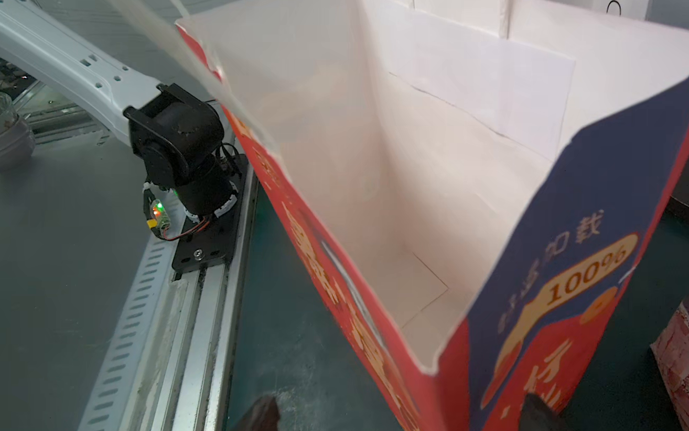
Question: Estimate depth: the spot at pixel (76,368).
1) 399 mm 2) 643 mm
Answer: 1) 399 mm

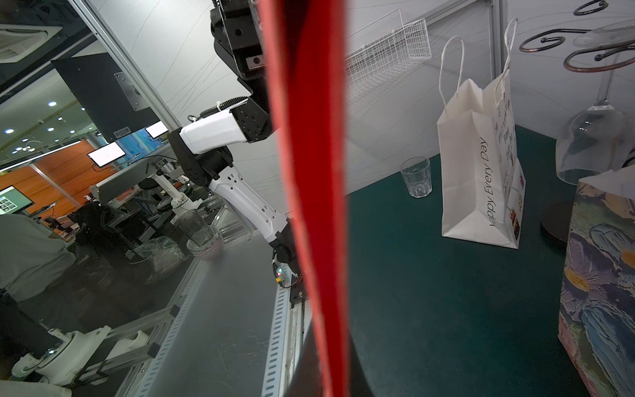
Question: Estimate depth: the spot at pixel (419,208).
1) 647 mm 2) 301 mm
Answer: 1) 647 mm

